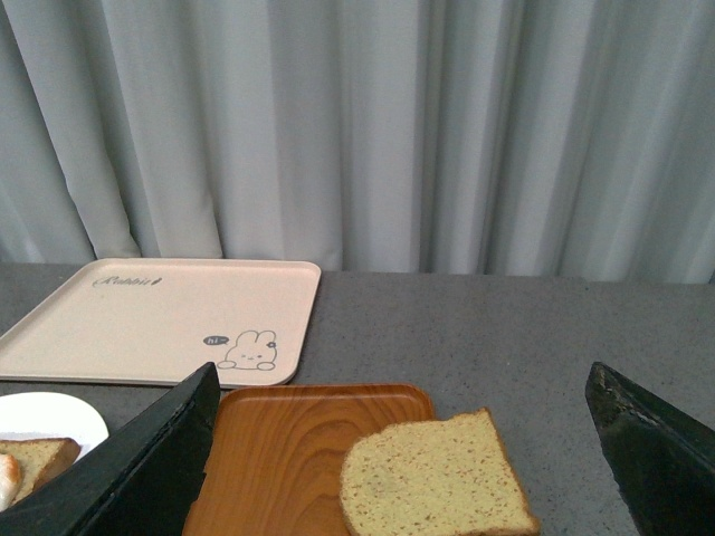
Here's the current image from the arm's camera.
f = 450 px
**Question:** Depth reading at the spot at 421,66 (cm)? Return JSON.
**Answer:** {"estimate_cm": 55.2}

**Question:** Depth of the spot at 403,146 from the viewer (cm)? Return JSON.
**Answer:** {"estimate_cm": 60.2}

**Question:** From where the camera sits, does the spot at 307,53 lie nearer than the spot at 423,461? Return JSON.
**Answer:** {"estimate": false}

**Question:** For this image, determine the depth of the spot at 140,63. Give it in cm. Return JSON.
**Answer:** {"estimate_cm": 54.1}

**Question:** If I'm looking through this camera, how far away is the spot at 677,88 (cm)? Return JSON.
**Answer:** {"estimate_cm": 54.3}

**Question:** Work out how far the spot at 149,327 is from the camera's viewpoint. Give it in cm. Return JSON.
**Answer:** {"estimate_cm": 58.4}

